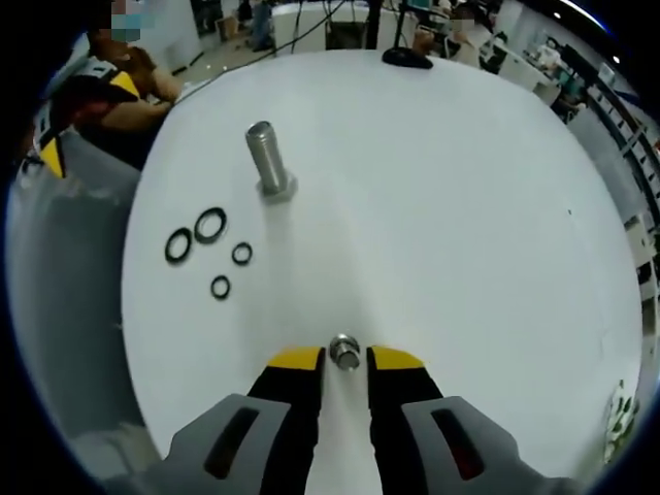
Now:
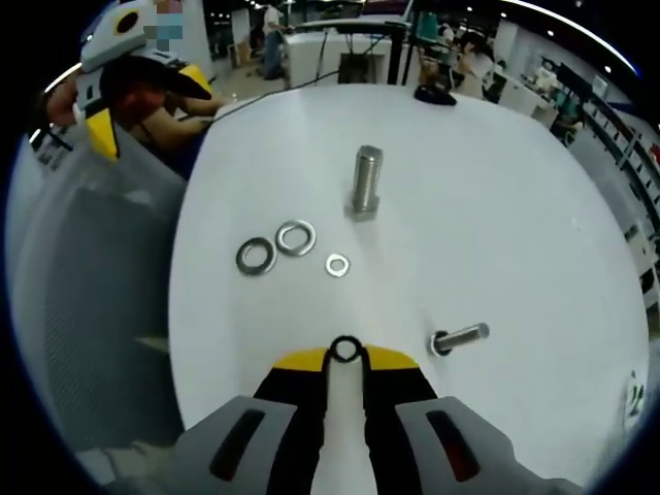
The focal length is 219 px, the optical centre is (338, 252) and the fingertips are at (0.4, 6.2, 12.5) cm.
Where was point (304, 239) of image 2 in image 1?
[219, 226]
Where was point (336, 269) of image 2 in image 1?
[242, 257]
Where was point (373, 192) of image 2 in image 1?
[282, 171]
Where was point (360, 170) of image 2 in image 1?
[254, 149]
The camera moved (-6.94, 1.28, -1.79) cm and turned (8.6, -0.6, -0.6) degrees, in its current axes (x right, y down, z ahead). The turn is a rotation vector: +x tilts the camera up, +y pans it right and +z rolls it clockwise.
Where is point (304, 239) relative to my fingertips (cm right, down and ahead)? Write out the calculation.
Match in image 1: (219, 226)
Lens distortion: too large to triangulate
Depth by eye ≈ 18.6 cm
Right of the camera = (x − centre x) × depth / focal length = (304 − 338) × 18.6 / 219 = -2.9 cm
Down from the camera = (y − centre y) × depth / focal length = (239 − 252) × 18.6 / 219 = -1.1 cm
Offset = (right, down, depth) − fingertips = (-2.9, -1.1, 18.6) − (0.4, 6.2, 12.5) = (-3.3, -7.3, 6.1) cm
Would the fingertips close on that exact spot? no
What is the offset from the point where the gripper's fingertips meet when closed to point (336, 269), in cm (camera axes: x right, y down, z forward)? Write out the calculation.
Match in image 1: (242, 257)
Lens distortion: small
With the camera's turn undone = (242, 257) rotated by (-8.6, 0.6, 0.6) degrees = (243, 289)
Parallax in x = 243 − 336 = -93 px
Pixels from centre = 243 − 338 = -95 px
Depth = (focal length × move right − pixels from centre × move ahead) / parallax = (219 × (-6.94) − (-95) × (-1.79)) / (-93) = (-1519.86 − 170.05) / (-93) = -1689.91 / (-93) = 18.2 cm
Right of the camera = (x − centre x) × depth / focal length = (336 − 338) × 18.2 / 219 = -0.2 cm
Down from the camera = (y − centre y) × depth / focal length = (269 − 252) × 18.2 / 219 = 1.4 cm
Offset = (right, down, depth) − fingertips = (-0.2, 1.4, 18.2) − (0.4, 6.2, 12.5) = (-0.6, -4.8, 5.7) cm
Would the fingertips close on that exact spot? no
